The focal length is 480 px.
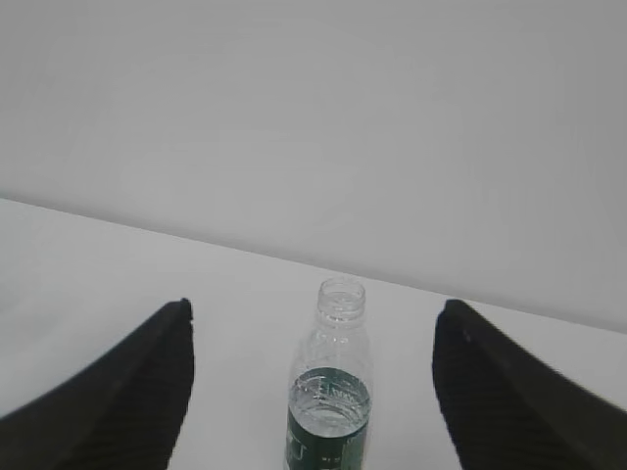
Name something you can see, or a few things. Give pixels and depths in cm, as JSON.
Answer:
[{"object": "bottle", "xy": [331, 401], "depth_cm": 31.3}]

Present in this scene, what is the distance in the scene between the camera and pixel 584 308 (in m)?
0.575

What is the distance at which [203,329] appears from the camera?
0.522m

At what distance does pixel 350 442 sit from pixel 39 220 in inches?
23.90

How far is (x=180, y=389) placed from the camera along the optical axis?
108mm

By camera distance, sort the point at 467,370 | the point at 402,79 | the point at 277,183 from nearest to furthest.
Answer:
the point at 467,370, the point at 402,79, the point at 277,183

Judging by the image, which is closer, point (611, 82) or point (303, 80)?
point (611, 82)

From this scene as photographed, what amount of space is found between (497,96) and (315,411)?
36.3 centimetres

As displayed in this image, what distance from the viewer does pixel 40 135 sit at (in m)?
0.714

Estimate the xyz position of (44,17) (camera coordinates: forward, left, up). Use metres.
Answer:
(0.620, 0.347, 0.256)

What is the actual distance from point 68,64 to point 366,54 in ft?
1.321

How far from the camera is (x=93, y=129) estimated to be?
67.9cm

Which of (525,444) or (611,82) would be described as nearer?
(525,444)

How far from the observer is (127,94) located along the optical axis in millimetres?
634

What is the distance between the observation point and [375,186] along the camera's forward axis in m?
0.586

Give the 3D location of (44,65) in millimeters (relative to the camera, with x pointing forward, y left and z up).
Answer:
(653, 365, 205)

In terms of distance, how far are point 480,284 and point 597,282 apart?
12.6cm

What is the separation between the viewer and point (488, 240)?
0.573 metres
